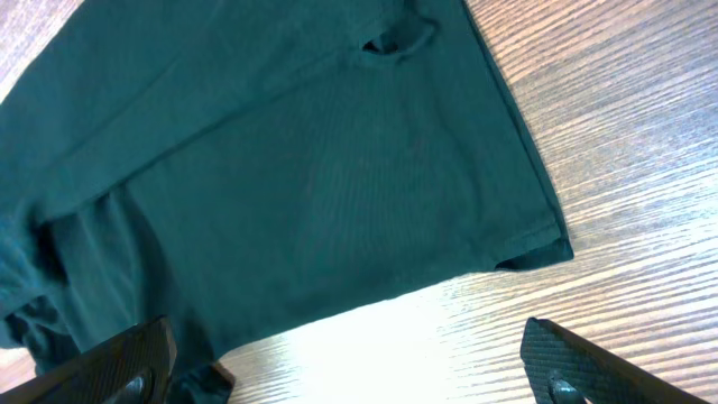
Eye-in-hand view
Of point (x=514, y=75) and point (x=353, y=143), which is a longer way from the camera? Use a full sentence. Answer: Seen from the camera, of point (x=514, y=75) and point (x=353, y=143) the further one is point (x=353, y=143).
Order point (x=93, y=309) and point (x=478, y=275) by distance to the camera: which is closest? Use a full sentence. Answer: Comparing point (x=93, y=309) and point (x=478, y=275), the smaller distance from the camera belongs to point (x=478, y=275).
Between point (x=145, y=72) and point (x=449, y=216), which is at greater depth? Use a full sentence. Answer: From the camera's viewpoint, the farther of point (x=145, y=72) and point (x=449, y=216) is point (x=145, y=72).
